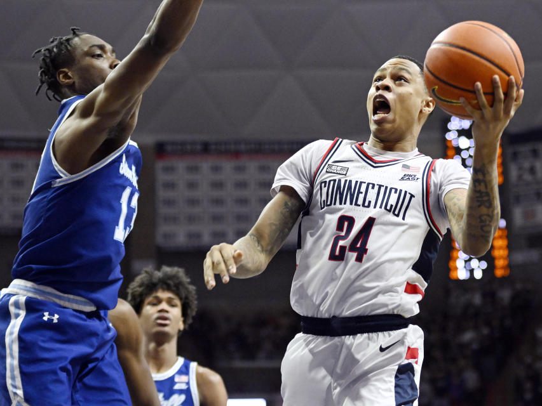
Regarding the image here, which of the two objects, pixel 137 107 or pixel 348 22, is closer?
pixel 137 107

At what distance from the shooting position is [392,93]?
3.36 m

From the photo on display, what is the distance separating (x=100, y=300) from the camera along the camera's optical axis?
10.0ft

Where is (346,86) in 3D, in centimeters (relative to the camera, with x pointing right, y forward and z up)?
(186, 1678, 287)

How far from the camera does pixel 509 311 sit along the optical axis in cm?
1577

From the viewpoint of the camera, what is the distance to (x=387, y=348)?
2.94 metres

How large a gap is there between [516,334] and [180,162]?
8.50 m

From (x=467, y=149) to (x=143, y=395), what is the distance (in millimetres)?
10051

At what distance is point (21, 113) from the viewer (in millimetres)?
16023

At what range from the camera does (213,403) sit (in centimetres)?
542

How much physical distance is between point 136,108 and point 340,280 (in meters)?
1.24

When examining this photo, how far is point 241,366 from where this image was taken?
16.0 metres

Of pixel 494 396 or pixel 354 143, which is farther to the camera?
pixel 494 396

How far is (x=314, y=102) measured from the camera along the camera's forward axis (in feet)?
55.2

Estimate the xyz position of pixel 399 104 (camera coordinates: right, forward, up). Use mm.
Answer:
(630, 3349, 482)

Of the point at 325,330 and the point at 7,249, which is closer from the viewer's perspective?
the point at 325,330

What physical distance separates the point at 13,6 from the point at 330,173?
14871mm

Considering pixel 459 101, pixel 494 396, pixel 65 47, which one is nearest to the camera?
pixel 459 101

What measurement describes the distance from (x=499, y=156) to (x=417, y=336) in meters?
10.4

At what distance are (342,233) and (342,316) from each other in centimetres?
38

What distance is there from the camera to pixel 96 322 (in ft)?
10.1

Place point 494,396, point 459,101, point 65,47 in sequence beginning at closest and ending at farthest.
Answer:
point 459,101
point 65,47
point 494,396

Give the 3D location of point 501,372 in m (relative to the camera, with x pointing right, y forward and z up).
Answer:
(5.00, 14.85, -3.68)
